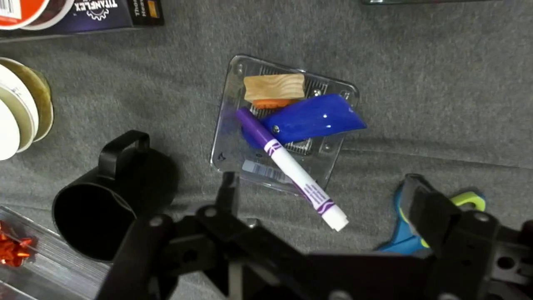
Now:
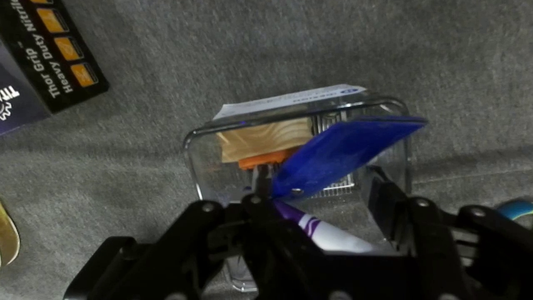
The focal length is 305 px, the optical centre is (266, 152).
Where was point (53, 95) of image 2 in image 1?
[136, 14]
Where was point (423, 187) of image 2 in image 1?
[359, 155]
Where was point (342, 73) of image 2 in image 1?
[324, 60]
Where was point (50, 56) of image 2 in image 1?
out of view
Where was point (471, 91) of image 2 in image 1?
[402, 95]
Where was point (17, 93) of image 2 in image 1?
[116, 5]
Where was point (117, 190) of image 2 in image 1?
[142, 103]
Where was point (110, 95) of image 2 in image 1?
[162, 30]
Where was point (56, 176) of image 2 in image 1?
[101, 79]
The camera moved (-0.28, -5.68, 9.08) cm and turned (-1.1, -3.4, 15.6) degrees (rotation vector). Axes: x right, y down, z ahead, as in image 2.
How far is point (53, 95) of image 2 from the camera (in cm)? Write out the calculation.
Match in image 1: (136, 14)
Lens distortion: small
With the camera's turn undone = (136, 14) rotated by (1.1, 3.4, -15.6) degrees = (124, 48)
Parallax in x = 124 - 53 = 71 px
Pixels from centre = 124 - 266 = -142 px
Depth = (focal length · move right - pixels from centre · move ahead) / parallax = (305 · (-0.28) - (-142) · 9.08) / 71 = (-85.4 - (-1289.36)) / 71 = 1203.96 / 71 = 17.0 cm
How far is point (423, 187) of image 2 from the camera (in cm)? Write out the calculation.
Match in image 1: (359, 155)
Lens distortion: small
With the camera's turn undone = (359, 155) rotated by (1.1, 3.4, -15.6) degrees = (376, 121)
Parallax in y = 121 - 187 = -66 px
Pixels from centre = 121 - 152 = -31 px
Depth = (focal length · move down - pixels from centre · move ahead) / parallax = (305 · (-5.68) - (-31) · 9.08) / (-66) = (-1732.4 - (-281.48)) / (-66) = -1450.92 / (-66) = 22.0 cm
